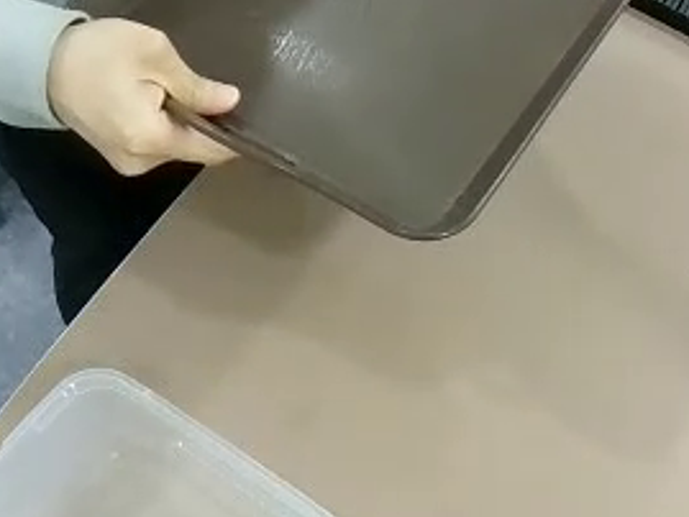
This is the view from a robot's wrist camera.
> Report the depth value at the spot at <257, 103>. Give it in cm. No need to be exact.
57cm
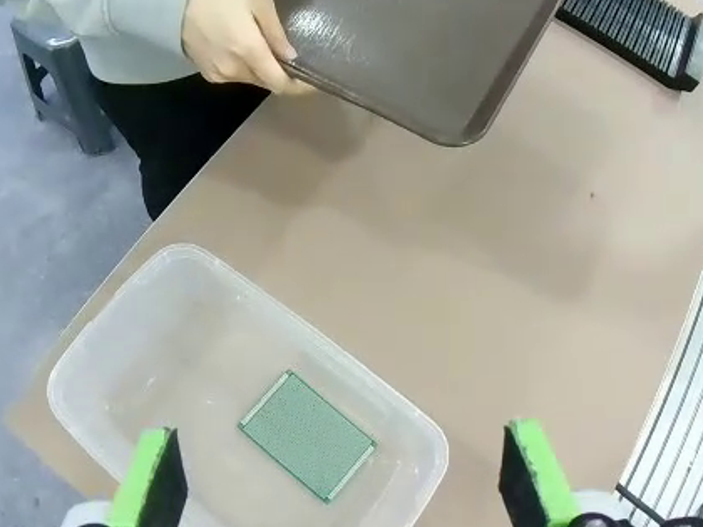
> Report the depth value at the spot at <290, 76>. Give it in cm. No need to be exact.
49cm
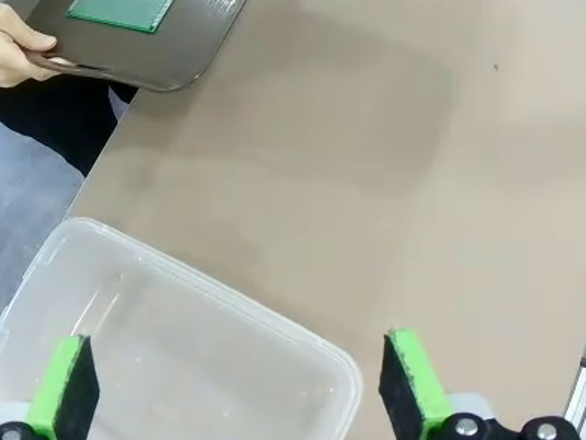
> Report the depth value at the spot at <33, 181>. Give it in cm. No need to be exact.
163cm
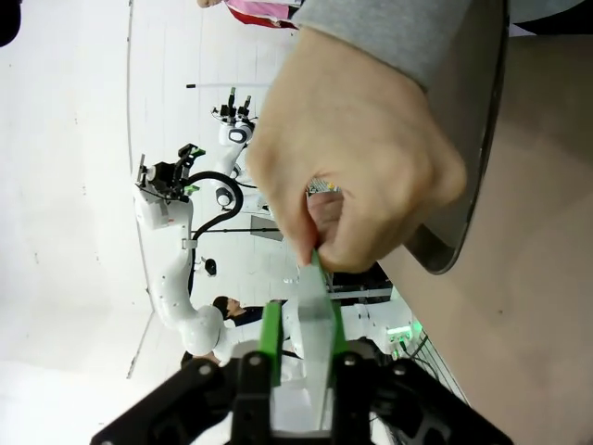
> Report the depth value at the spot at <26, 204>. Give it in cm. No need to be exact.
291cm
